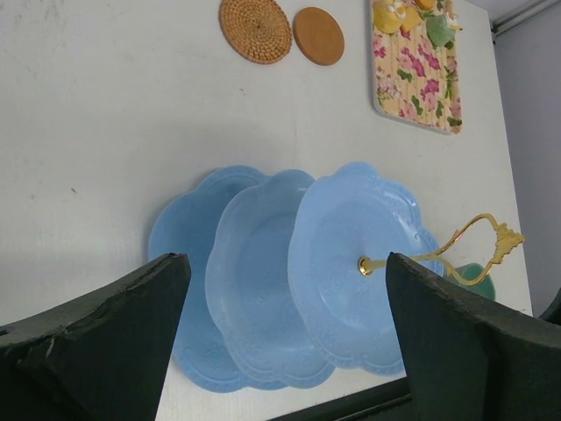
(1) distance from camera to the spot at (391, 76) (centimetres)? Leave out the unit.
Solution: 62.1
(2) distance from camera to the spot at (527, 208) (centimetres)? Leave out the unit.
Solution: 80.2
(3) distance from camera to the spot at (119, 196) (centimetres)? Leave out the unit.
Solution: 39.3
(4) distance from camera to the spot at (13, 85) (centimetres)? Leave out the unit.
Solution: 35.9
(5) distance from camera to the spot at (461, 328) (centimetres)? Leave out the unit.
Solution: 8.4
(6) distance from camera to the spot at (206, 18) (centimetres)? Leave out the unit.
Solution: 47.0
